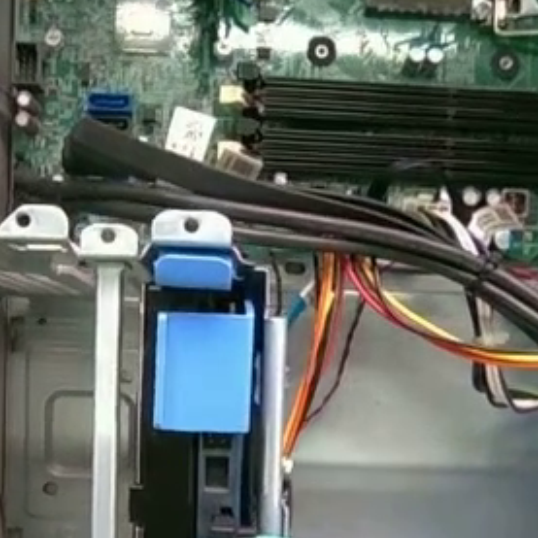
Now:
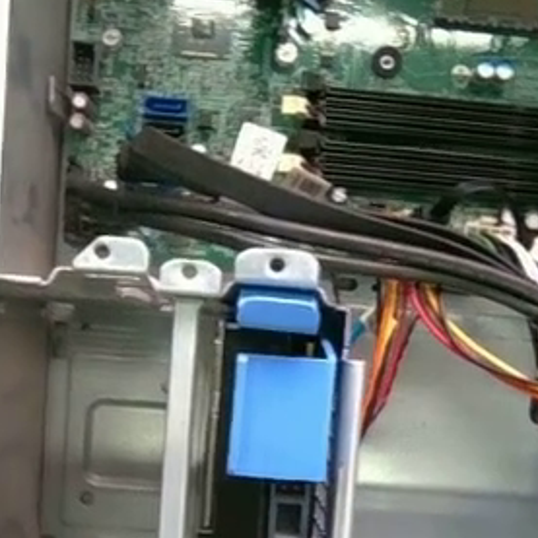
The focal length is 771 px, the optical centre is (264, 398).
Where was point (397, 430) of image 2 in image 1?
[352, 410]
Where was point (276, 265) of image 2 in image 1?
[190, 225]
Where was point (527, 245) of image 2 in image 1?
[464, 220]
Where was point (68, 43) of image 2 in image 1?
[12, 44]
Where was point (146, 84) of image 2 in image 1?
[90, 82]
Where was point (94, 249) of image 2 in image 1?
[15, 218]
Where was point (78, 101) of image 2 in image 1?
[22, 100]
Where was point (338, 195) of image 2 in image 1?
[279, 179]
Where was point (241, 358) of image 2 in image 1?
[162, 316]
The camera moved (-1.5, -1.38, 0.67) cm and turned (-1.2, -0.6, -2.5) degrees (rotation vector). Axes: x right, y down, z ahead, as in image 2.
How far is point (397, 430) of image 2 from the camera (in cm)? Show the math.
Same point in image 1: (352, 410)
Lens distortion: small
Without the rotation = (352, 410) rotated by (1.2, 0.6, 2.5) degrees = (360, 398)
Disparity in x = 360 - 397 = -37 px
Pixels from centre = 360 - 264 = 96 px
Depth = (focal length · move right - pixels from centre · move ahead) / disparity = (771 · (-1.5) - 96 · 0.67) / (-37) = (-1156.5 - 64.32) / (-37) = -1220.82 / (-37) = 33.0 cm
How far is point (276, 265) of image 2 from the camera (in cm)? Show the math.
Same point in image 1: (190, 225)
Lens distortion: small
Without the rotation = (190, 225) rotated by (1.2, 0.6, 2.5) degrees = (206, 205)
Disparity in x = 206 - 276 = -70 px
Pixels from centre = 206 - 264 = -58 px
Depth = (focal length · move right - pixels from centre · move ahead) / disparity = (771 · (-1.5) - (-58) · 0.67) / (-70) = (-1156.5 - (-38.86)) / (-70) = -1117.64 / (-70) = 16.0 cm
